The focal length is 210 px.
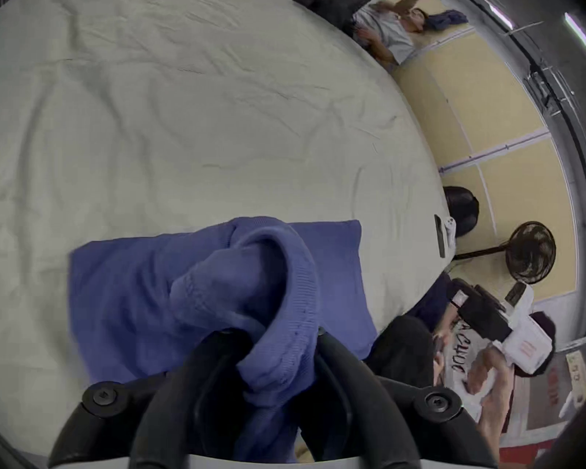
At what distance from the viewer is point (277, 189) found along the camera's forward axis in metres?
0.238

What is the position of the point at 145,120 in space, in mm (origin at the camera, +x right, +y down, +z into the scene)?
(-147, -115, 152)

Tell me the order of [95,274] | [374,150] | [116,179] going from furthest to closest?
[374,150]
[116,179]
[95,274]

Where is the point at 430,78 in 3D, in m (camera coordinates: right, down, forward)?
(1.081, -1.158, 1.054)

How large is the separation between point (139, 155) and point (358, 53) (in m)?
1.014

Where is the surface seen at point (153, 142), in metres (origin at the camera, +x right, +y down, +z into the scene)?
(-0.133, -0.088, 0.156)

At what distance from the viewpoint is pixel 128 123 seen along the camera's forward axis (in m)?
0.140

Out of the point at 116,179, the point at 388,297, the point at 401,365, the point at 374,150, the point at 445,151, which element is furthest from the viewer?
the point at 445,151

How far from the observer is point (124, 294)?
110 mm

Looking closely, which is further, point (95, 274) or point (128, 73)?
point (128, 73)

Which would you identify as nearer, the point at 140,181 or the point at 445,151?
the point at 140,181

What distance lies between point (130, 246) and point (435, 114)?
1.753 metres

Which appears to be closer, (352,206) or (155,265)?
(155,265)

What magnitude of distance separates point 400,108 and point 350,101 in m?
0.540

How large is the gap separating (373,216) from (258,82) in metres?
0.298

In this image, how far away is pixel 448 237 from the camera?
0.777 meters

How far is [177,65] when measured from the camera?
177mm

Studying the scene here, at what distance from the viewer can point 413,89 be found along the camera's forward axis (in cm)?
118.7

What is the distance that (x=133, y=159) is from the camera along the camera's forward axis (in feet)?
0.470

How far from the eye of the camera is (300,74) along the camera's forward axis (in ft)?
1.067

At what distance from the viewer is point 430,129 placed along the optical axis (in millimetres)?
1166

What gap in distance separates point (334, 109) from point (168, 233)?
37.4 centimetres

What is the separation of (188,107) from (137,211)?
0.131 m
